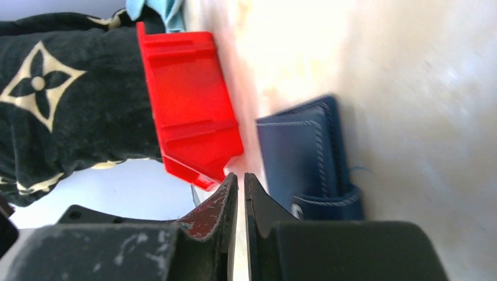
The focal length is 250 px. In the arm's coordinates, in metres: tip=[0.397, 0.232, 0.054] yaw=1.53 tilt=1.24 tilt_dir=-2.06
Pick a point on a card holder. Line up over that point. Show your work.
Card holder: at (311, 188)
Going straight down, the gripper lands at: (275, 170)
Gap right in the picture ≈ 0.036 m
Gap up in the picture ≈ 0.009 m, after correcting for the viewing angle (in raw pixels, the point is below the landing spot)
Picture right, in the arm's axes = (cos(yaw), sin(yaw)) = (cos(1.53), sin(1.53)) = (0.041, 0.999)
Picture up, in the arm's axes = (-sin(yaw), cos(yaw)) = (-0.999, 0.041)
Move = gap right · picture right + gap up · picture up = 0.036 · (0.041, 0.999) + 0.009 · (-0.999, 0.041) = (-0.008, 0.036) m
Target = tip + move = (0.397, 0.232) + (-0.008, 0.036) = (0.389, 0.268) m
Length of the move = √((-0.008)² + 0.036²) = 0.037 m
Lined up before the move (within 0.02 m)? 0.037 ≥ 0.02, so no
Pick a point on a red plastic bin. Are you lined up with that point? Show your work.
Red plastic bin: at (192, 109)
Going straight down, the gripper lands at: (275, 170)
Gap right in the picture ≈ -0.127 m
Gap up in the picture ≈ 0.003 m
Picture right, in the arm's axes = (cos(yaw), sin(yaw)) = (cos(1.53), sin(1.53)) = (0.041, 0.999)
Picture up, in the arm's axes = (-sin(yaw), cos(yaw)) = (-0.999, 0.041)
Move = gap right · picture right + gap up · picture up = -0.127 · (0.041, 0.999) + 0.003 · (-0.999, 0.041) = (-0.008, -0.127) m
Target = tip + move = (0.397, 0.232) + (-0.008, -0.127) = (0.389, 0.105) m
Length of the move = √((-0.008)² + (-0.127)²) = 0.127 m
Lined up (within 0.02 m)? 0.127 ≥ 0.02, so no
